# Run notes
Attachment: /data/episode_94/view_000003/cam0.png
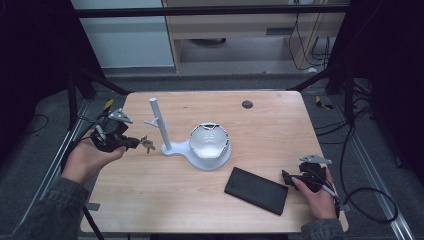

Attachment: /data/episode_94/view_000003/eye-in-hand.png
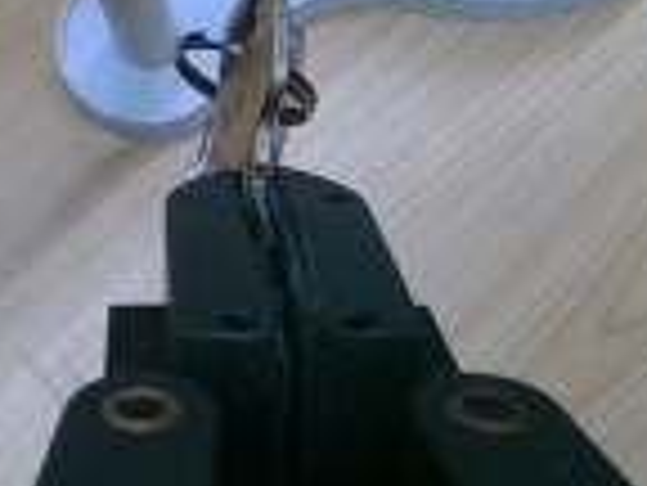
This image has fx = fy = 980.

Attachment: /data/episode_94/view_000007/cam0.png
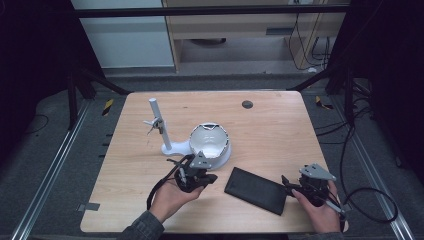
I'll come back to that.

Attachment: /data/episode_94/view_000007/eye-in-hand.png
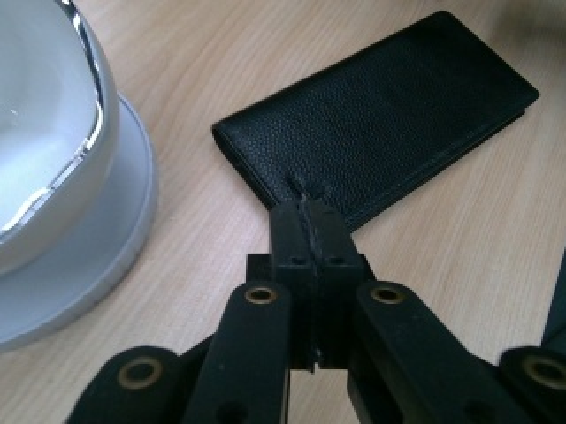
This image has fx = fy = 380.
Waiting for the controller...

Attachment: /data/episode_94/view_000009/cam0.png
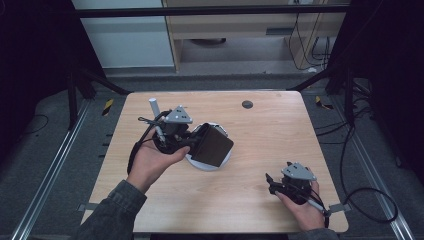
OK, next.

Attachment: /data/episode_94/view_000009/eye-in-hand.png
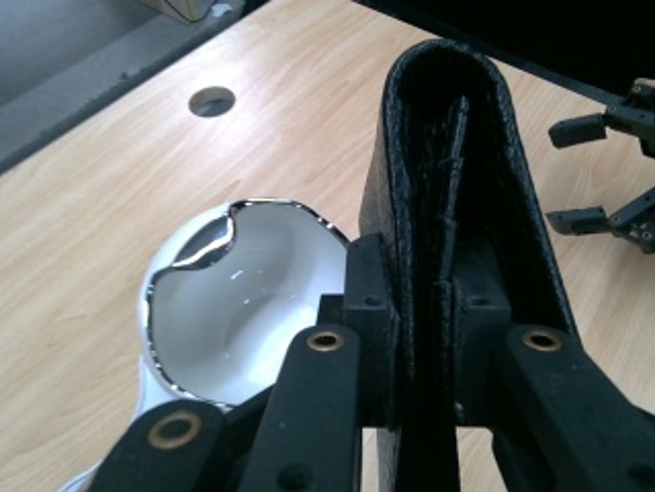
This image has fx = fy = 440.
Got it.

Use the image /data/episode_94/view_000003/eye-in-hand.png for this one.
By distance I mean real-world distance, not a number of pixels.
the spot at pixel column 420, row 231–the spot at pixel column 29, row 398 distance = 12.7 cm
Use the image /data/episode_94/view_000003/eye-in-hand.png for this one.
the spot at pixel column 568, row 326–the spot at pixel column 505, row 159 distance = 5.2 cm
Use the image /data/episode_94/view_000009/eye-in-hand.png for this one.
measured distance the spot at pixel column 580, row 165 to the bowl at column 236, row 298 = 34.4 cm
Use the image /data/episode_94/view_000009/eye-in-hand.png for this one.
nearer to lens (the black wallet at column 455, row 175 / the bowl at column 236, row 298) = the black wallet
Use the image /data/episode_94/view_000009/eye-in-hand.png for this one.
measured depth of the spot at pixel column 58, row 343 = 34.3 cm
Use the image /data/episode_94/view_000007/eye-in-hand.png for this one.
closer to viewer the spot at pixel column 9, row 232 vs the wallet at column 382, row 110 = the spot at pixel column 9, row 232
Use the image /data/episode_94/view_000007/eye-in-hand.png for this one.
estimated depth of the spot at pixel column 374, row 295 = 7.4 cm
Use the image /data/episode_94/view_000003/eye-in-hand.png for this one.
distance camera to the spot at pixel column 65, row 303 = 28.6 cm
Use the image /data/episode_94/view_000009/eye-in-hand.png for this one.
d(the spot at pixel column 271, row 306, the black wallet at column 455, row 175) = 26.2 cm
